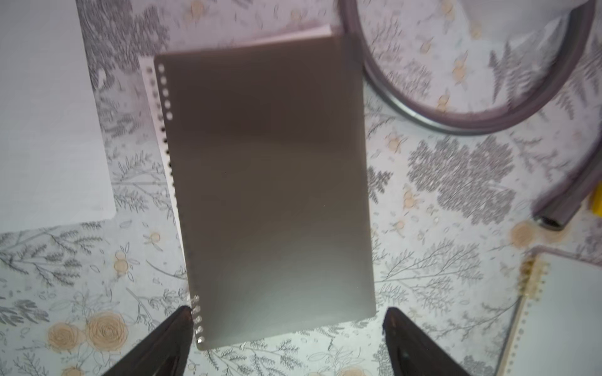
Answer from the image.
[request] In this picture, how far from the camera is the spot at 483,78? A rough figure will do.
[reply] 219 mm
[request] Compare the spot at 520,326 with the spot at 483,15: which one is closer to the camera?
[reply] the spot at 483,15
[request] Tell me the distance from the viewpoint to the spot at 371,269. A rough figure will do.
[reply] 225 mm
